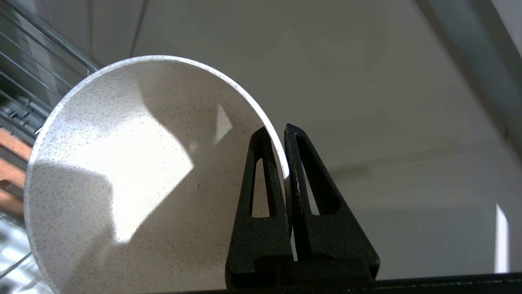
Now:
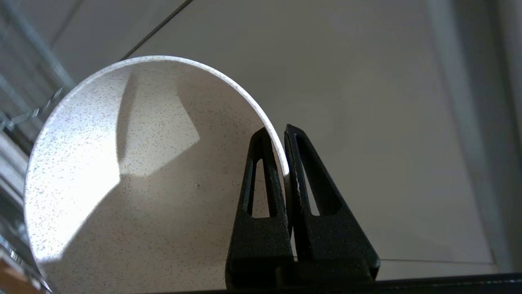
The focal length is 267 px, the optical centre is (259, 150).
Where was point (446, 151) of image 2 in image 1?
[415, 40]
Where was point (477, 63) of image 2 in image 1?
out of view
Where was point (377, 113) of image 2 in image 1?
[338, 23]
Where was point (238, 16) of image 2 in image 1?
out of view
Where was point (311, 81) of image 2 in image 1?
[274, 11]
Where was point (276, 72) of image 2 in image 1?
[245, 13]
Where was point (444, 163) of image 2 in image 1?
[418, 53]
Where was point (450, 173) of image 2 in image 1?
[427, 61]
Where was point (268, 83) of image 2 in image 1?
[243, 25]
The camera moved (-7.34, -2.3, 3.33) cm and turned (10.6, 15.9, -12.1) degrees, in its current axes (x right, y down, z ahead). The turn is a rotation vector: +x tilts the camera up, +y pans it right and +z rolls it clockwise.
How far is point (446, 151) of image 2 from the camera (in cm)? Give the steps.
Match in image 1: (415, 40)
Lens distortion: small
Corrected for the turn = (415, 40) rotated by (-10.6, -15.9, 12.1) degrees = (335, 125)
Parallax in x = 335 − 446 = -111 px
Pixels from centre = 335 − 259 = 76 px
Depth = (focal length × move right − pixels from centre × move ahead) ÷ parallax = (267 × (-7.34) − 76 × 3.33) ÷ (-111) = (-1959.78 − 253.08) ÷ (-111) = -2212.86 ÷ (-111) = 19.9 cm
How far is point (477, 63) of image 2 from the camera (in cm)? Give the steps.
Match in image 1: out of view, so can't triangulate
Estimated depth ≈ 15.8 cm
